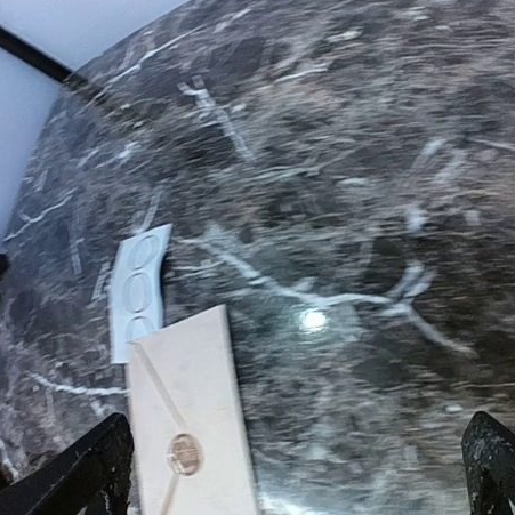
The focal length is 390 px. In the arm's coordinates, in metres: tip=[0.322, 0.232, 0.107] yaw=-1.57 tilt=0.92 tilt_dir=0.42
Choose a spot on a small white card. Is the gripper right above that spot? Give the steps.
Small white card: at (136, 297)
Going straight down, the gripper lands at: (397, 412)
Offset right in the image ≈ -0.205 m
Offset up in the image ≈ 0.081 m
Image right, in the arm's axes = (cos(yaw), sin(yaw)) = (cos(-1.57), sin(-1.57)) = (0.001, -1.000)
Image up, in the arm's axes = (-sin(yaw), cos(yaw)) = (1.000, 0.001)
Move = offset right * image right + offset up * image up = -0.205 * (0.001, -1.000) + 0.081 * (1.000, 0.001) = (0.081, 0.205) m
Goal = tip + move = (0.322, 0.232) + (0.081, 0.205) = (0.403, 0.437) m
Distance to move = sqrt(0.081^2 + 0.205^2) = 0.220 m
Lined up (within 0.02 m)? 0.220 >= 0.02, so no
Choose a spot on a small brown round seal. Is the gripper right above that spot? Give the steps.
Small brown round seal: at (184, 452)
Going straight down, the gripper lands at: (397, 412)
Offset right in the image ≈ -0.148 m
Offset up in the image ≈ -0.035 m
Image right, in the arm's axes = (cos(yaw), sin(yaw)) = (cos(-1.57), sin(-1.57)) = (0.001, -1.000)
Image up, in the arm's axes = (-sin(yaw), cos(yaw)) = (1.000, 0.001)
Move = offset right * image right + offset up * image up = -0.148 * (0.001, -1.000) + (-0.035) * (1.000, 0.001) = (-0.035, 0.148) m
Goal = tip + move = (0.322, 0.232) + (-0.035, 0.148) = (0.287, 0.380) m
Distance to move = sqrt((-0.035)^2 + 0.148^2) = 0.152 m
Lined up (within 0.02 m)? 0.152 >= 0.02, so no
